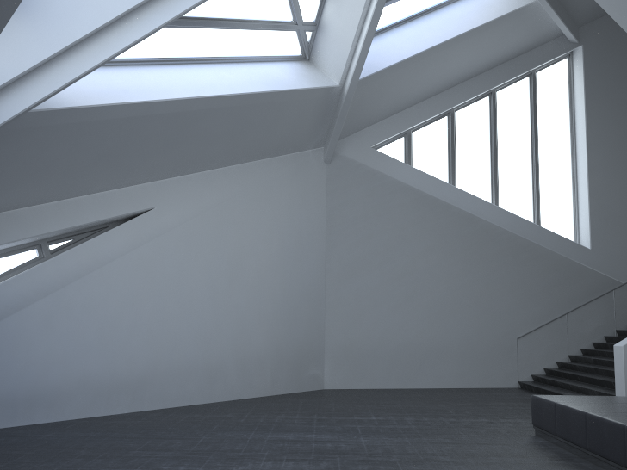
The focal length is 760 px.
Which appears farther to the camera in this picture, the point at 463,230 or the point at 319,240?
the point at 463,230

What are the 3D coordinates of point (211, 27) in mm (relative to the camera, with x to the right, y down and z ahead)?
(-1902, -3858, 14109)

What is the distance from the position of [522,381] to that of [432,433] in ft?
31.0

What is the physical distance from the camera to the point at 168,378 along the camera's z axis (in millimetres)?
14066

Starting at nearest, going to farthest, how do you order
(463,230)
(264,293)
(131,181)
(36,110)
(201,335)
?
(36,110), (131,181), (201,335), (264,293), (463,230)

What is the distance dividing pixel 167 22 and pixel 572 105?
14.8 metres

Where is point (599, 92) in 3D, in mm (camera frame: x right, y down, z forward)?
(8130, -4063, 21705)

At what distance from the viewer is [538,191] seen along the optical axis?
21386 millimetres

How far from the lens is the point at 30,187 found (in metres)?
11.7

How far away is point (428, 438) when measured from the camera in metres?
10.7

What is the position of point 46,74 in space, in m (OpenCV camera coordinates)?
(-3.55, -2.13, 10.05)

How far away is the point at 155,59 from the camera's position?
13546 mm

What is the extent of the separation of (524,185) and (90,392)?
538 inches

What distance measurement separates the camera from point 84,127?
11.7m

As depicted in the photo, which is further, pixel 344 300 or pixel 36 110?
pixel 344 300

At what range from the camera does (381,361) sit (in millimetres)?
19089

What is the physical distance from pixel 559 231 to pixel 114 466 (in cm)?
1628

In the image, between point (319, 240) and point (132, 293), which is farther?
point (319, 240)

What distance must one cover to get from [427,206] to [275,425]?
31.4ft

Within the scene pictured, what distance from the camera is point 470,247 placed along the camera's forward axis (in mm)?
20079

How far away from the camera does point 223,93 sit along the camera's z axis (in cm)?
1406

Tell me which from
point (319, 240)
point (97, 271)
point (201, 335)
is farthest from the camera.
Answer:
point (319, 240)

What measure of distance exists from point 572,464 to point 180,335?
25.6ft
